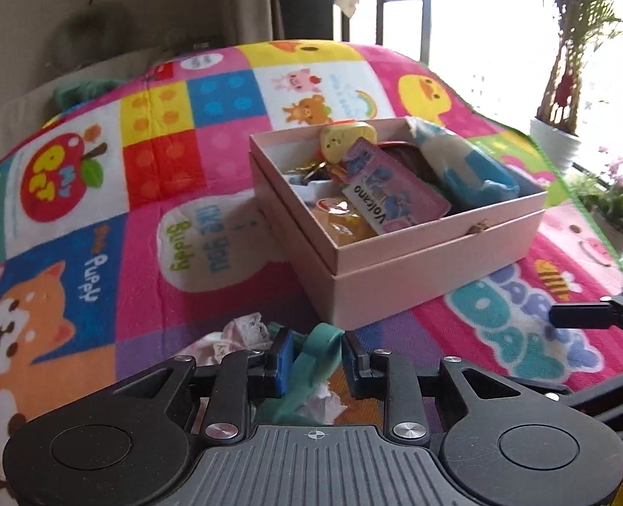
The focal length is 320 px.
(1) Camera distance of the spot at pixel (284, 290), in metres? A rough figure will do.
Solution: 0.23 metres
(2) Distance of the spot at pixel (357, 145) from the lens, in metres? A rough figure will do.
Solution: 0.26 metres
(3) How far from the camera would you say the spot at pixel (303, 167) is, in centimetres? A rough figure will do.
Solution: 33 centimetres
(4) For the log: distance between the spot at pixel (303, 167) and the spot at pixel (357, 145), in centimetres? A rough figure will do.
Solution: 8 centimetres
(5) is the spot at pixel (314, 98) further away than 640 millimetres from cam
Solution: No
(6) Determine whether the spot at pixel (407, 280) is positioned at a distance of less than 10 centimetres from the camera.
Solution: No
